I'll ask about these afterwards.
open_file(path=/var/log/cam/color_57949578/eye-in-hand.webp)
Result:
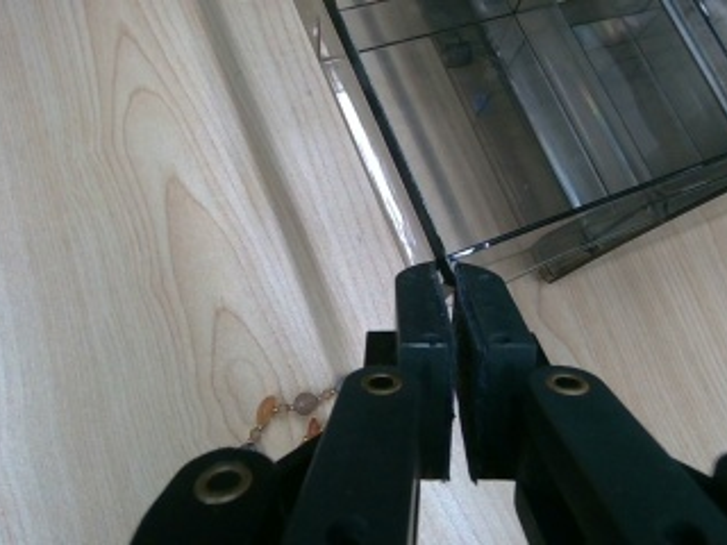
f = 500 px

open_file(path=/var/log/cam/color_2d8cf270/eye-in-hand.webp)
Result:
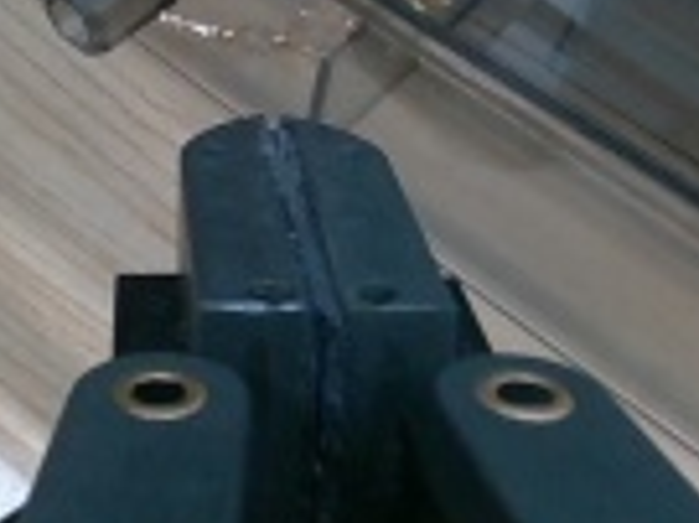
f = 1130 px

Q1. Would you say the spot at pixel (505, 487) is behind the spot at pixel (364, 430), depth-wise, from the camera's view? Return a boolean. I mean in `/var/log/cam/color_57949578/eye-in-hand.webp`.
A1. True

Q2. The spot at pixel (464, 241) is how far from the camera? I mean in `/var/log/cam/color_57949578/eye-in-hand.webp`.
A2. Roughly 20.8 cm.

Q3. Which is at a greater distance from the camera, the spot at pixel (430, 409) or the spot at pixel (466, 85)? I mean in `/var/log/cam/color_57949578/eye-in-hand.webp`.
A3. The spot at pixel (466, 85).

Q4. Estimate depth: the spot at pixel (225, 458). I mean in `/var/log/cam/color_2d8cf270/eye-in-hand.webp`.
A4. Roughly 6.7 cm.

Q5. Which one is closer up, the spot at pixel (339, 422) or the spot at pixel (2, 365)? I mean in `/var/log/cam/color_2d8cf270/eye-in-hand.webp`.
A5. The spot at pixel (339, 422).

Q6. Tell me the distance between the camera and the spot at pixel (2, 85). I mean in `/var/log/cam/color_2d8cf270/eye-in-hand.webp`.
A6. Roughly 19.5 cm.

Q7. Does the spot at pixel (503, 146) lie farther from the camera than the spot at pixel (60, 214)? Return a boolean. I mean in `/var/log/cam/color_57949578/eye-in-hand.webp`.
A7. True

